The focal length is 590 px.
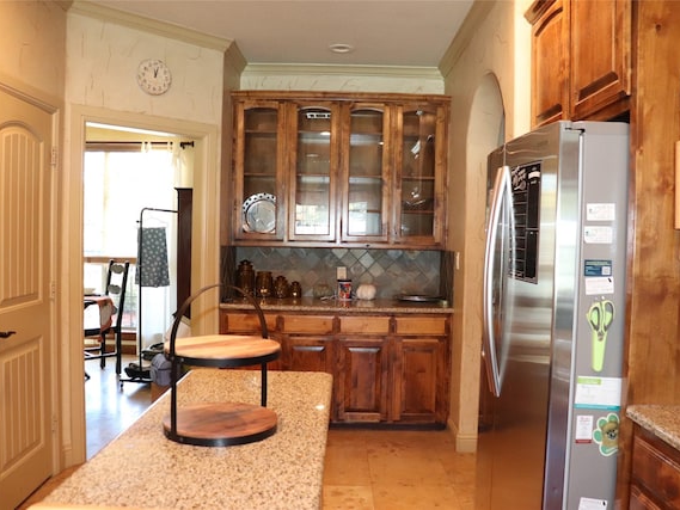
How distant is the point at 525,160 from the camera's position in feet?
6.57

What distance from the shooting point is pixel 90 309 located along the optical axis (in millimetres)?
5694

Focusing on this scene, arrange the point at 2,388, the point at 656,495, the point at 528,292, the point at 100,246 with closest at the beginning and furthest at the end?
1. the point at 656,495
2. the point at 528,292
3. the point at 2,388
4. the point at 100,246

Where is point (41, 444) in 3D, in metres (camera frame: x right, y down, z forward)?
(-1.63, 1.04, 3.23)

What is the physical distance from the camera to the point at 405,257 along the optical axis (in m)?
4.75

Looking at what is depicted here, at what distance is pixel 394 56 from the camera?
4283mm

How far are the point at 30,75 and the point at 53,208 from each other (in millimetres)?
717

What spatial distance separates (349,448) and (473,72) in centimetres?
253

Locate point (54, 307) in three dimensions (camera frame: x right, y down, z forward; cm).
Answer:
(-162, 30, 335)

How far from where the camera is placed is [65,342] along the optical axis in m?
3.45

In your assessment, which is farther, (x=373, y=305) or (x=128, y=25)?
(x=373, y=305)

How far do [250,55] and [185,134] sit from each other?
3.01 ft

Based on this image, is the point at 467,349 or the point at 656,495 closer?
the point at 656,495

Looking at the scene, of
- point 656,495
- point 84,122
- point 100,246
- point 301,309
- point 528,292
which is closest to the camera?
point 656,495

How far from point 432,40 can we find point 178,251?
2636mm

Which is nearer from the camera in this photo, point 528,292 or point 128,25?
point 528,292

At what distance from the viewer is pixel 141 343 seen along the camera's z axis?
5800 mm

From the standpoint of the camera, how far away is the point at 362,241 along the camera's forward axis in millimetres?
4420

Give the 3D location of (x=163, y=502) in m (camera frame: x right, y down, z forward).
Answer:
(-0.34, 0.47, 1.13)

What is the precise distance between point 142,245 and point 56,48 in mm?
2708

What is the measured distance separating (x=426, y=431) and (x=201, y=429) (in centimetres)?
299

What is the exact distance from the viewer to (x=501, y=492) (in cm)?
218

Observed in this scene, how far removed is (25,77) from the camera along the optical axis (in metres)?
2.98
